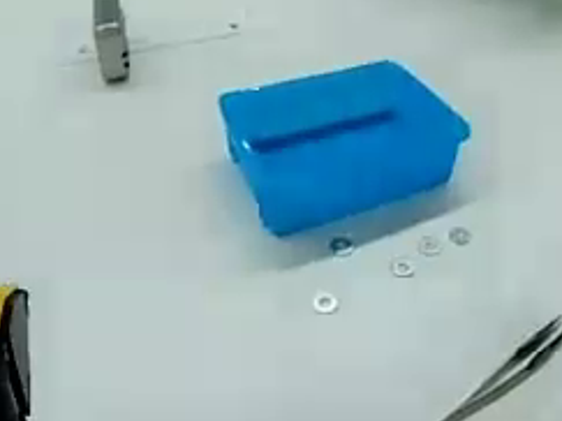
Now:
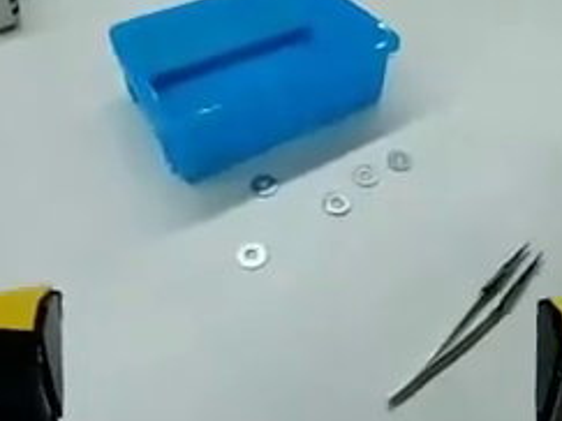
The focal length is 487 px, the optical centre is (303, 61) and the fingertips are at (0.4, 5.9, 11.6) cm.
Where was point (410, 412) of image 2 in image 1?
out of view
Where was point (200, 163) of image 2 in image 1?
[288, 221]
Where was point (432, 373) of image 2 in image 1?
[464, 414]
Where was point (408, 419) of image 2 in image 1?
out of view
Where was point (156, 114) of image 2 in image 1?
[253, 175]
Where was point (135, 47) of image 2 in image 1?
[240, 114]
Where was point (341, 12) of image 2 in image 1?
[422, 100]
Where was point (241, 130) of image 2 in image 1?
[327, 196]
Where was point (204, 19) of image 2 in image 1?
[303, 95]
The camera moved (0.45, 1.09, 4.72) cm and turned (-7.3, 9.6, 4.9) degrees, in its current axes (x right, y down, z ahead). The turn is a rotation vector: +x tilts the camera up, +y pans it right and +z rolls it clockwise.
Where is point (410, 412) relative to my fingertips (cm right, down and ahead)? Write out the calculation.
Match in image 1: out of view, so can't triangulate
Depth by eye ≈ 17.3 cm
Right of the camera ≈ 4.8 cm
Down from the camera ≈ 15.7 cm
From the fingertips = (right, down, depth) − fingertips = (4.8, 15.7, 17.3) − (0.4, 5.9, 11.6) = (4.4, 9.8, 5.7) cm
Would closing now pinch that exact spot? no
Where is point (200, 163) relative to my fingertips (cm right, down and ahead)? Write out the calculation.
Match in image 1: (288, 221)
Lens distortion: too large to triangulate
Depth by eye ≈ 27.1 cm
Right of the camera ≈ -5.9 cm
Down from the camera ≈ 5.8 cm
From the fingertips = (right, down, depth) − fingertips = (-5.9, 5.8, 27.1) − (0.4, 5.9, 11.6) = (-6.3, -0.1, 15.5) cm
Would closing now pinch that exact spot? no
